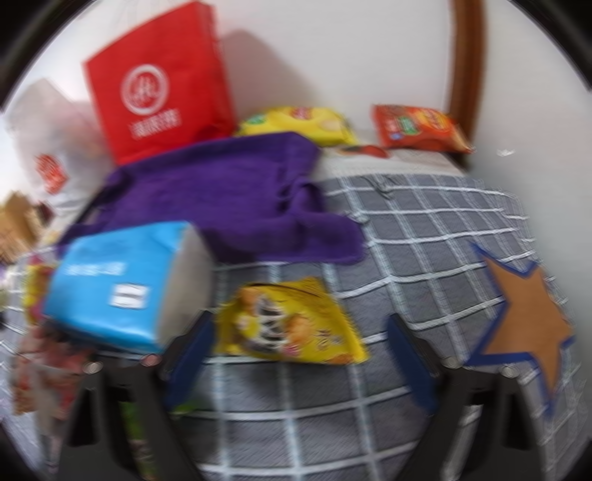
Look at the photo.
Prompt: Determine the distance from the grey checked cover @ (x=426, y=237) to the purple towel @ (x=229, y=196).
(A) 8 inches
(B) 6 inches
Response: A

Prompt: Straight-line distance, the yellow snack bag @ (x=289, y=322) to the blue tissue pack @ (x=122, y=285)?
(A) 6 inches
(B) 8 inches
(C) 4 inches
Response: C

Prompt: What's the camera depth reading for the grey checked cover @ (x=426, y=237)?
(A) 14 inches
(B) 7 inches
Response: B

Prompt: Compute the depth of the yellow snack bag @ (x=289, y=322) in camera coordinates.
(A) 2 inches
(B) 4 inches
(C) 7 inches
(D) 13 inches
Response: B

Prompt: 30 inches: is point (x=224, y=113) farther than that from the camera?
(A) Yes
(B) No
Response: B

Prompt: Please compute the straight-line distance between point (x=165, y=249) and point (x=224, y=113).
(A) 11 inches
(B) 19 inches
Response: A

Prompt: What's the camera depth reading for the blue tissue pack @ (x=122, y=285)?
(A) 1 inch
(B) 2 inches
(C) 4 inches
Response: C

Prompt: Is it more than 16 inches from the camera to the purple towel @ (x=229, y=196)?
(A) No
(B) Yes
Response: A

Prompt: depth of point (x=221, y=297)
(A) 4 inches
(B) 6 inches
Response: B

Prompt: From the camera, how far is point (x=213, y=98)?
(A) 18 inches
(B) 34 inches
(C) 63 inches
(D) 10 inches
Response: D

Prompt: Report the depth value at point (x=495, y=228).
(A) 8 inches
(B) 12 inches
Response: A

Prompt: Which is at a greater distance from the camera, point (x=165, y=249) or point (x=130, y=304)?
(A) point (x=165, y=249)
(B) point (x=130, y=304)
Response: A

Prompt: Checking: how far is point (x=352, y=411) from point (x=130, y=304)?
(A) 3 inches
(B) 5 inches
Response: B

